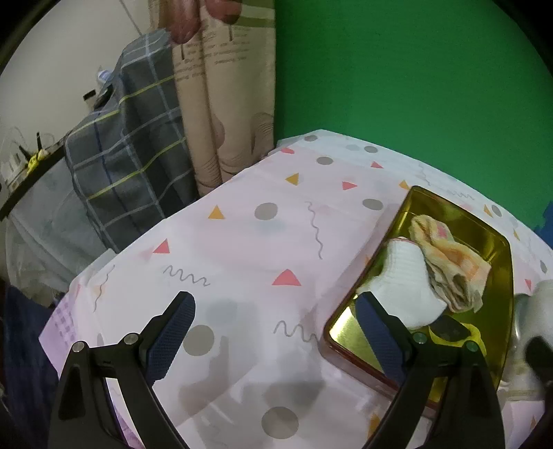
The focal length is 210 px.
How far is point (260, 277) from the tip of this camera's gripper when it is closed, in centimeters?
9.2

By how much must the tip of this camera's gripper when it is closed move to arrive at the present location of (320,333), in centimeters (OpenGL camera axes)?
(4.1, -5.5, -4.4)

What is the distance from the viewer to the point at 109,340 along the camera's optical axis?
169 millimetres

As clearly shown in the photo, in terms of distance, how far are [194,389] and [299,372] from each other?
0.097 meters

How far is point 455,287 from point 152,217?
2.333 ft

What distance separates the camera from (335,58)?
0.354 m

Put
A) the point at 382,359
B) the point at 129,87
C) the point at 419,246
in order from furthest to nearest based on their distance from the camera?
the point at 129,87 > the point at 419,246 > the point at 382,359

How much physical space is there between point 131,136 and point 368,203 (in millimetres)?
589

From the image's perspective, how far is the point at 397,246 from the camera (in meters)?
0.181

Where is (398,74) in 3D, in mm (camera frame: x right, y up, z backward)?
(252, 329, -289)

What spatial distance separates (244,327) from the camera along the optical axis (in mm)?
185

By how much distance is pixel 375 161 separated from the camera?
1.221 feet

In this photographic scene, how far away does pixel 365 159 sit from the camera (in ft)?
1.241

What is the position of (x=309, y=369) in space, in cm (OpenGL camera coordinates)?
(2.9, -11.5, -15.4)

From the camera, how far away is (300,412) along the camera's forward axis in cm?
12.8

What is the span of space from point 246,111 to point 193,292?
0.369 meters

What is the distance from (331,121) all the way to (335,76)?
12.3 cm

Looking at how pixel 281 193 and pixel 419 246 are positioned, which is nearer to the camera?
pixel 419 246

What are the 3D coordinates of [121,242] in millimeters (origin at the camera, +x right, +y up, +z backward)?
(-502, -27, -565)

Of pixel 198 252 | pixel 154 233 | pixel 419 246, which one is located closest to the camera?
pixel 419 246

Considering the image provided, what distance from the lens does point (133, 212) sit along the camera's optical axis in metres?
0.548

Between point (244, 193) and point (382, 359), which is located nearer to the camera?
point (382, 359)

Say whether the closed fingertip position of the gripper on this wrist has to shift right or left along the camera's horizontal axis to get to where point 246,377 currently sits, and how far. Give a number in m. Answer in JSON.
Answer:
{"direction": "left", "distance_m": 0.025}

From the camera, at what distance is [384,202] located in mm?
286

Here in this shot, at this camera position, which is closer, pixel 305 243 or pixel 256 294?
pixel 256 294

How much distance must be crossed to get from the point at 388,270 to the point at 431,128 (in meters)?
0.360

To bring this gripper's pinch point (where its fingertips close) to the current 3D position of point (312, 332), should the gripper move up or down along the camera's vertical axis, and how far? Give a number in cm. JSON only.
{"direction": "down", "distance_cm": 5.4}
